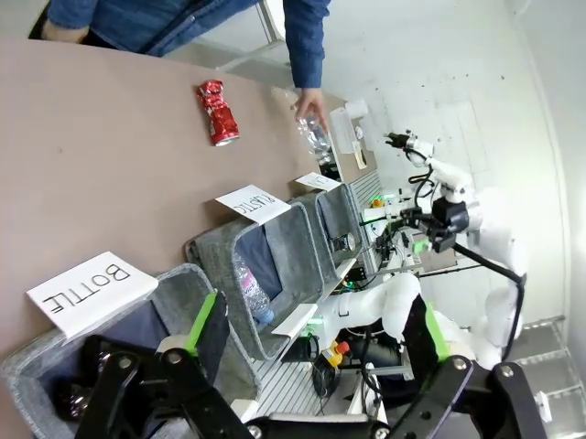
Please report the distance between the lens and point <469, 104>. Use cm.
Approximately 290 centimeters
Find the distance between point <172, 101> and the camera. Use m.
Approximately 0.55 meters
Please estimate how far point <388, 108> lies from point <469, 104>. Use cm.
Approximately 86 centimeters
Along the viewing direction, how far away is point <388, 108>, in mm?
Approximately 3254 millimeters
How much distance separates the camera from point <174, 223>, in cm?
Approximately 51 centimeters
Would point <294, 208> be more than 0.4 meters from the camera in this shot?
Yes
